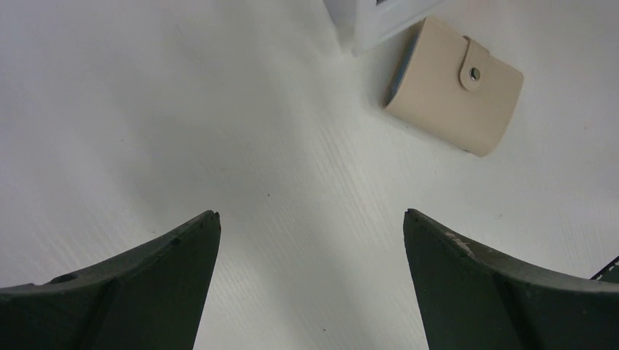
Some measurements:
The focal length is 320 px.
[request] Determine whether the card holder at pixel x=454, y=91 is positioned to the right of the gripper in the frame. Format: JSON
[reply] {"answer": true}
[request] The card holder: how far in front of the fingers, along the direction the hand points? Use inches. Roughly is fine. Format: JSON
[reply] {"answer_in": 4}
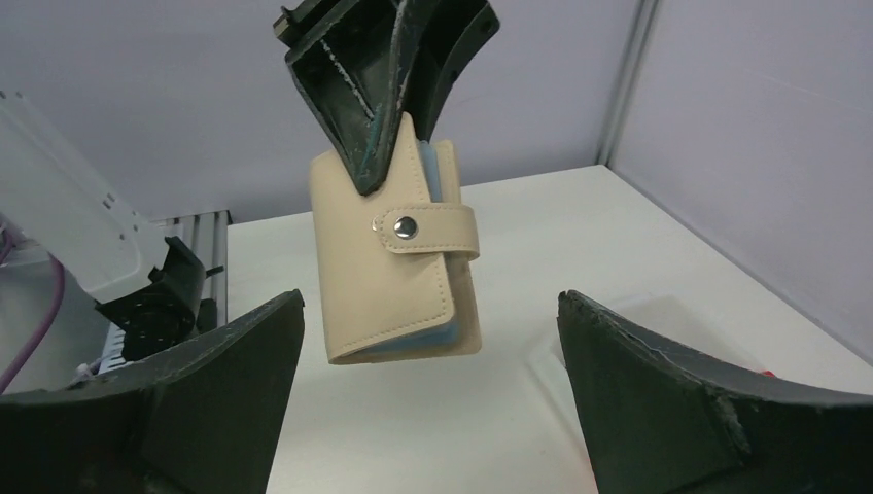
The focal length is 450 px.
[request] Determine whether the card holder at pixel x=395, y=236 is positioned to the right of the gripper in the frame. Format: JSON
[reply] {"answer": false}
